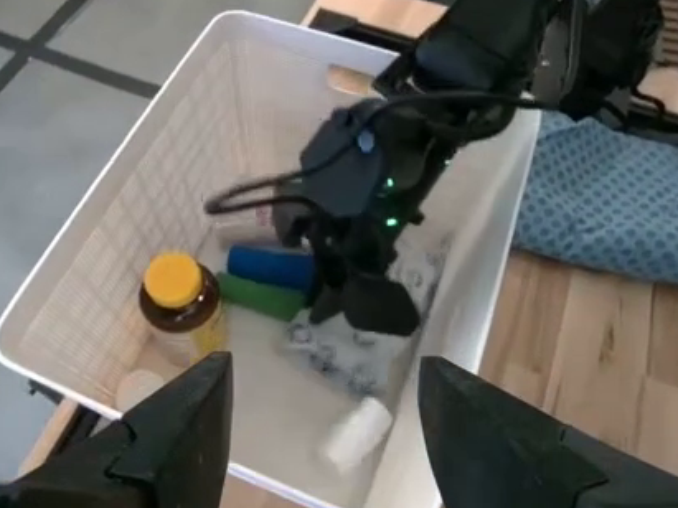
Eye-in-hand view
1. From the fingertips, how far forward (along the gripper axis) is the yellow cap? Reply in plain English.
The gripper's remaining advance to be level with the yellow cap is 33.4 cm.
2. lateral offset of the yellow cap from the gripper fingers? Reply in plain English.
Taken left-right from the claw, the yellow cap is located 11.0 cm left.
